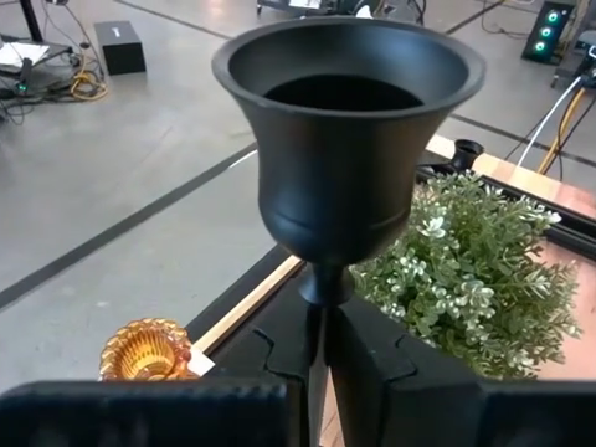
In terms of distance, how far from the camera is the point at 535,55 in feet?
12.028

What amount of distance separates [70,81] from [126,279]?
1771 mm

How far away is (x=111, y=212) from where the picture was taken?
1759 mm

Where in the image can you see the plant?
(482, 286)

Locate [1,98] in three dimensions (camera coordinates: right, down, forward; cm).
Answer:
(-176.5, -74.5, 230.4)

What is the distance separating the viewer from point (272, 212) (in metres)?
0.078

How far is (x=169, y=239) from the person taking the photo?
65.92 inches

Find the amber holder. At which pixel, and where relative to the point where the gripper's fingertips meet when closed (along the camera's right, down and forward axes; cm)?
(148, 350), offset (-7.1, 3.5, 6.2)

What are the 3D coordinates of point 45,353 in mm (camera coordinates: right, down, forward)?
(-821, 421, 1256)

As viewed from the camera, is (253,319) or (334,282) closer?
(334,282)

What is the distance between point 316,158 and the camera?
0.065 meters

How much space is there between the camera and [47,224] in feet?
5.491

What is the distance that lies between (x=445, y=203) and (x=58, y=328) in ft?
4.675

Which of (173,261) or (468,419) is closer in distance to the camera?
(468,419)

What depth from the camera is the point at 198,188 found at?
1.940 meters

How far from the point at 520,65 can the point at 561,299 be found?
13.123 ft

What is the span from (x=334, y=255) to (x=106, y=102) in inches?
111.09

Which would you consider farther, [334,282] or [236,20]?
[236,20]

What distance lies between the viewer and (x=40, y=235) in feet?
5.322
